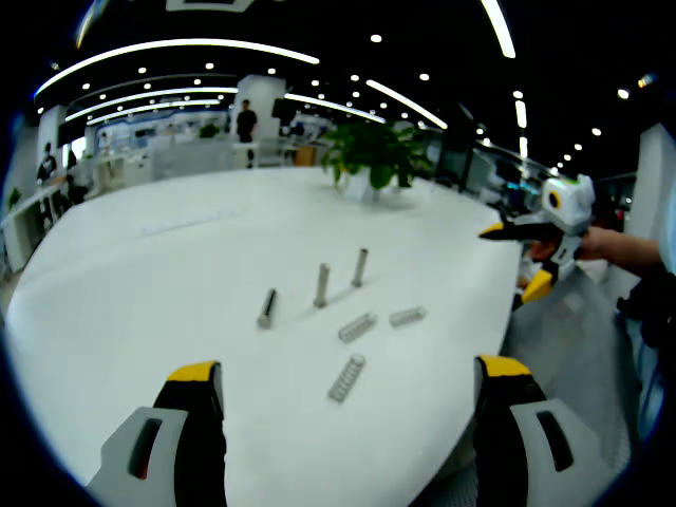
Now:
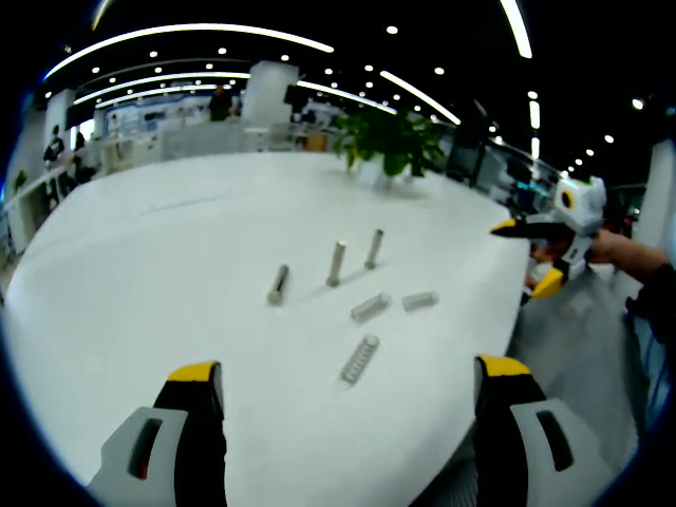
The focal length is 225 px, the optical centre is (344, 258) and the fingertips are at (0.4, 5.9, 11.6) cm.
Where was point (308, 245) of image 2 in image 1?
[296, 265]
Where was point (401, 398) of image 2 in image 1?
[391, 413]
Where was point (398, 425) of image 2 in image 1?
[389, 438]
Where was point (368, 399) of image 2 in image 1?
[358, 415]
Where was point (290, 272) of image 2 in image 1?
[277, 295]
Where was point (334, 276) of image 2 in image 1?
[320, 297]
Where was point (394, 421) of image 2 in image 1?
[384, 435]
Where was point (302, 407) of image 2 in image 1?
[294, 425]
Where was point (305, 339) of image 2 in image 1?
[294, 361]
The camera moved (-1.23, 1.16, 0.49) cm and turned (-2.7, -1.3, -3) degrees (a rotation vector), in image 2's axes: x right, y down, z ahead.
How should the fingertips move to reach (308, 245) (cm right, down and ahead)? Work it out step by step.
In image 1: (296, 265)
Lens distortion: small
Corrected for the turn = (296, 265) rotated by (2.7, 1.3, 3) degrees = (301, 252)
Shift in x = 301 − 308 = -7 px, too small to triangulate
Estimated depth ≈ 33.9 cm
Right of the camera = (x − centre x) × depth ÷ focal length = (308 − 344) × 33.9 ÷ 225 = -5.4 cm
Down from the camera = (y − centre y) × depth ÷ focal length = (245 − 258) × 33.9 ÷ 225 = -2.0 cm
From the fingertips = (right, down, depth) − fingertips = (-5.4, -2.0, 33.9) − (0.4, 5.9, 11.6) = (-5.8, -7.9, 22.3) cm
Between the fingers? no
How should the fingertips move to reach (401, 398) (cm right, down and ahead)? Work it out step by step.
In image 1: (391, 413)
Lens distortion: too large to triangulate
Estimated depth ≈ 16.3 cm
Right of the camera ≈ 4.9 cm
Down from the camera ≈ 12.1 cm
From the fingertips = (right, down, depth) − fingertips = (4.9, 12.1, 16.3) − (0.4, 5.9, 11.6) = (4.5, 6.2, 4.7) cm
Between the fingers? no
